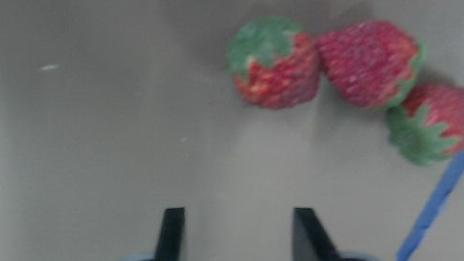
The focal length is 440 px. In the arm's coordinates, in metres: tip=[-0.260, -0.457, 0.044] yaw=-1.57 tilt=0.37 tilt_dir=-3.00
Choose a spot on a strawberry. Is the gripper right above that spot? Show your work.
Strawberry: at (273, 57)
Going straight down, the gripper lands at: (229, 154)
Offset right in the image: about 0.013 m
Offset up in the image: about 0.058 m
Image right, in the arm's axes = (cos(yaw), sin(yaw)) = (cos(-1.57), sin(-1.57)) = (0.001, -1.000)
Image up, in the arm's axes = (-sin(yaw), cos(yaw)) = (1.000, 0.001)
Move = offset right * image right + offset up * image up = 0.013 * (0.001, -1.000) + 0.058 * (1.000, 0.001) = (0.058, -0.013) m
New position = tip + move = (-0.260, -0.457) + (0.058, -0.013) = (-0.202, -0.470) m
Length of the move = sqrt(0.058^2 + (-0.013)^2) = 0.059 m
Lined up (within 0.02 m)? 0.059 >= 0.02, so no
